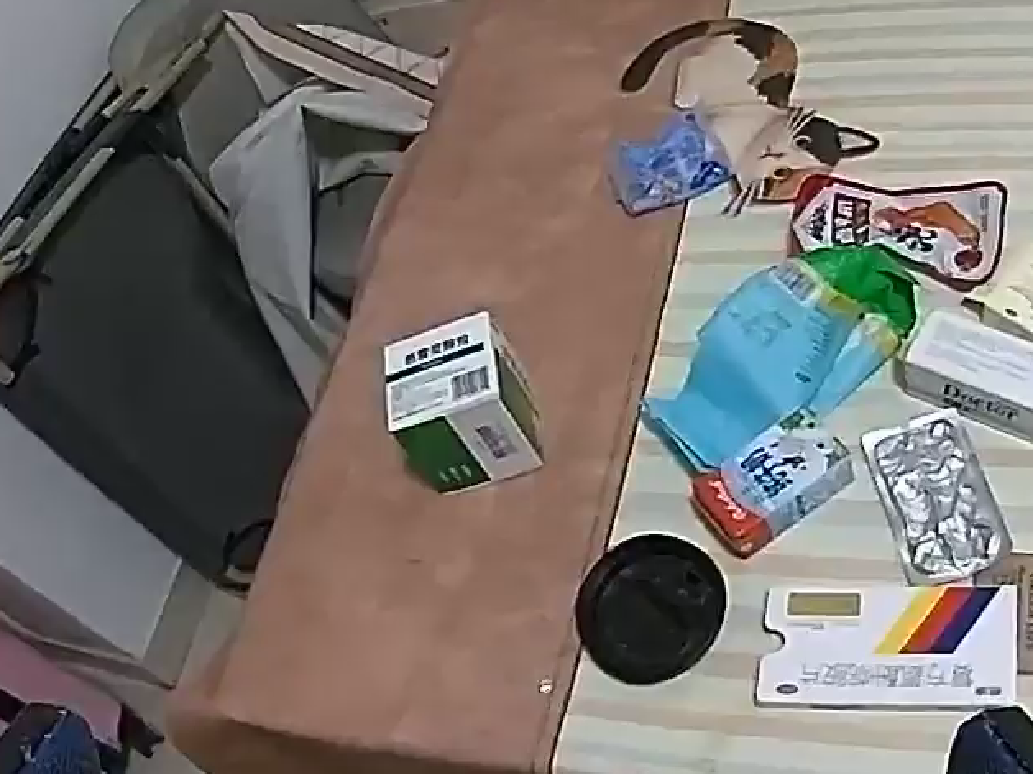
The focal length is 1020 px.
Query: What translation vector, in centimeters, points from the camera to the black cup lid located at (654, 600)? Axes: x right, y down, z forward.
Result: (7.8, 10.1, 58.2)
